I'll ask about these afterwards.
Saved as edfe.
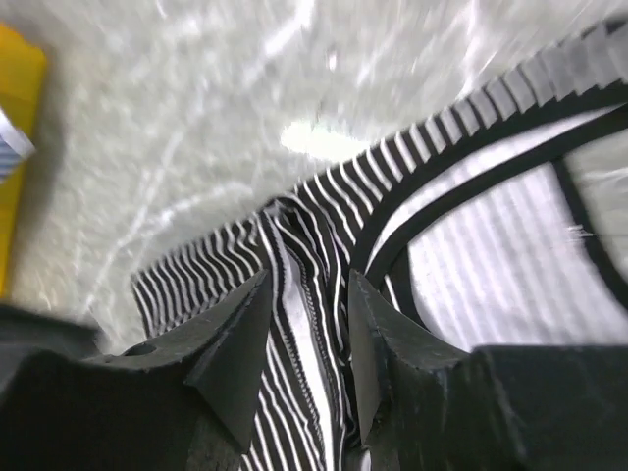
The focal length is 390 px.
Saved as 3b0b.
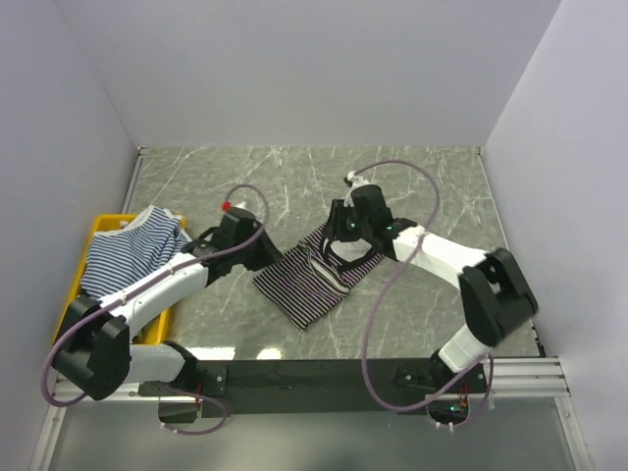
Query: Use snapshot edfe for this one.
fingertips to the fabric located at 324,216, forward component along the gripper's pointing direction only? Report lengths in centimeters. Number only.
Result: 9.5
